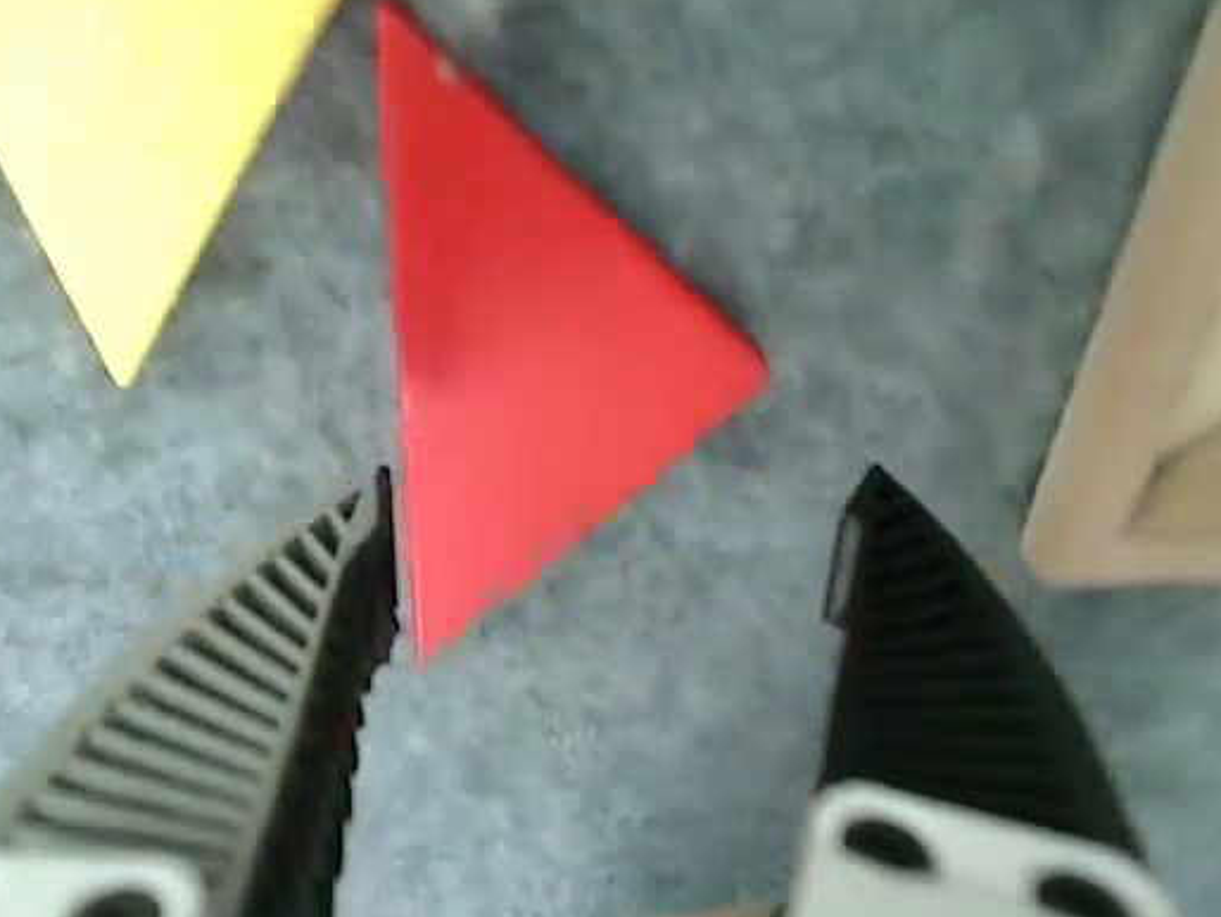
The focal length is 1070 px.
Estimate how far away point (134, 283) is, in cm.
13.0
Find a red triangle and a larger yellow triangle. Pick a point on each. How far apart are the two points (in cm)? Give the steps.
Red triangle: at (528, 345), depth ~ 14.1 cm
Larger yellow triangle: at (103, 15), depth ~ 11.4 cm
Gap across the image ~ 5.7 cm
Depth gap = 14.1 - 11.4 = 2.7 cm
Total distance = sqrt(gap across the image**2 + depth gap**2) = sqrt(5.7**2 + 2.7**2) = 6.3 cm
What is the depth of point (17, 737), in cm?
17.9
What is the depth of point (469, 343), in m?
0.141
